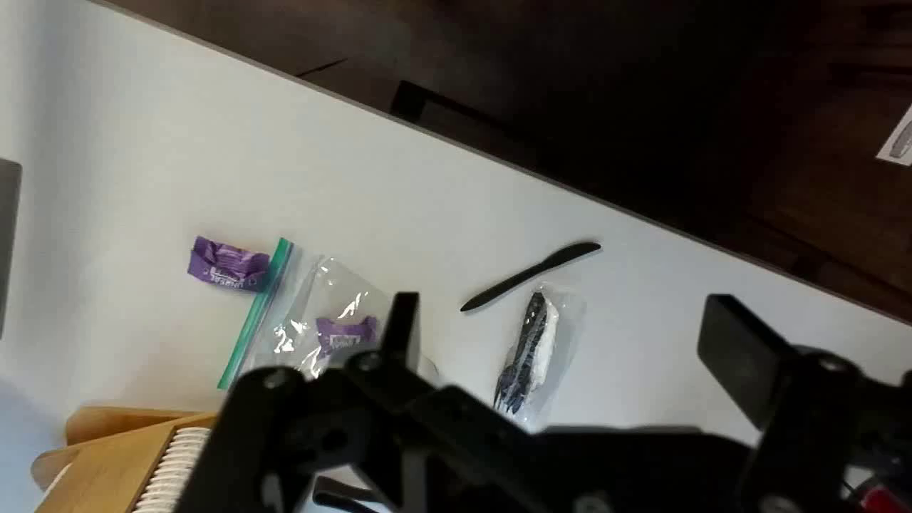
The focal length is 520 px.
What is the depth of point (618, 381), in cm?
63.3
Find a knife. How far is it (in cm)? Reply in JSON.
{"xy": [531, 273], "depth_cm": 55.7}
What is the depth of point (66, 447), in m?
0.56
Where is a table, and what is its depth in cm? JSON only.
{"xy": [320, 179], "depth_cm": 50.0}
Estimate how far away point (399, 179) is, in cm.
50.6
